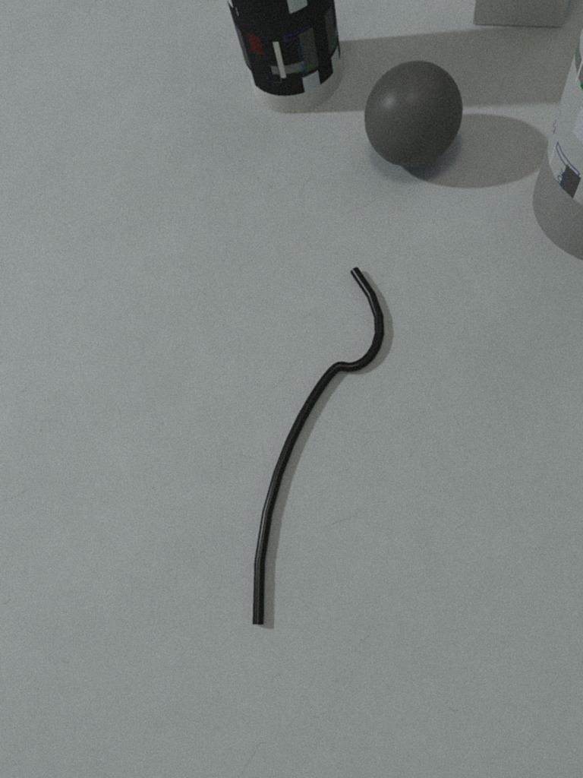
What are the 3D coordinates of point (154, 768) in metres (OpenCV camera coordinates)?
(-0.064, 0.178, 0.276)

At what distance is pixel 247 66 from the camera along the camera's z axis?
0.39m

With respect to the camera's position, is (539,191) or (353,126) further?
(353,126)

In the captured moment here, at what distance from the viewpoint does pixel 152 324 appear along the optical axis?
0.36m

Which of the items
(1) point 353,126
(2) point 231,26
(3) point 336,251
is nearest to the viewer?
(3) point 336,251

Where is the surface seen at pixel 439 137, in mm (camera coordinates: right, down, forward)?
(83, -141, 331)

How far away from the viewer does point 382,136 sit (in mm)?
336

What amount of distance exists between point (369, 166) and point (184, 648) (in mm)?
301

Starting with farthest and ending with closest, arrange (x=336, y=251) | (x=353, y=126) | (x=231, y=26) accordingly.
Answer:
(x=231, y=26) > (x=353, y=126) > (x=336, y=251)

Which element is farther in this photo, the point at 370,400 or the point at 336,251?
the point at 336,251

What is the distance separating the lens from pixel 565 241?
32.4 centimetres

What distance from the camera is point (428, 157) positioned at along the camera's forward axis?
0.34 metres

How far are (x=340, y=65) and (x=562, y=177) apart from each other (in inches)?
7.21

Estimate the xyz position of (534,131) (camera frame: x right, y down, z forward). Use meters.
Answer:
(0.149, -0.158, 0.362)

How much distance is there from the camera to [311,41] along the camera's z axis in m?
0.36

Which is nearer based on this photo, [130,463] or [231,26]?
[130,463]

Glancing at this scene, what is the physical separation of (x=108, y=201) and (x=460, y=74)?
0.25 metres

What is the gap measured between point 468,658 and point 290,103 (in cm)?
34.8

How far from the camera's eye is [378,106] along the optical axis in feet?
1.09

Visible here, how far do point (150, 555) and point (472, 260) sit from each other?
0.24 m

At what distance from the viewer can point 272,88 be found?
15.22 inches

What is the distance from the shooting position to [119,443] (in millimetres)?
338

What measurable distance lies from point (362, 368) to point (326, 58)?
20.5cm
